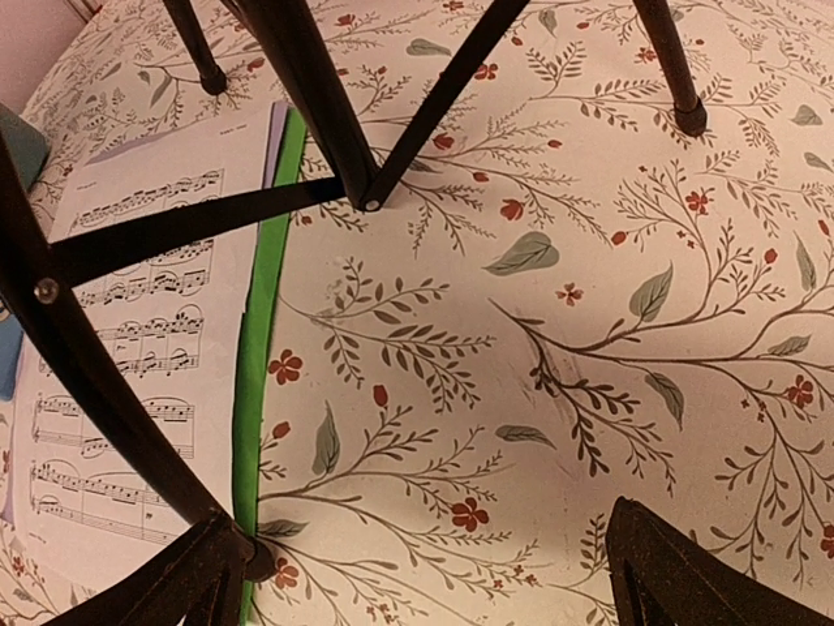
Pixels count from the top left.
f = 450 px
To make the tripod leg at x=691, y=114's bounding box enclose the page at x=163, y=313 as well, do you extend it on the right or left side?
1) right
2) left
2) left
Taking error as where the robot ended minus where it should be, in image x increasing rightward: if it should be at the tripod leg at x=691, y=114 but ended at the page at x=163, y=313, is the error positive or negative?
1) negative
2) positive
1) negative
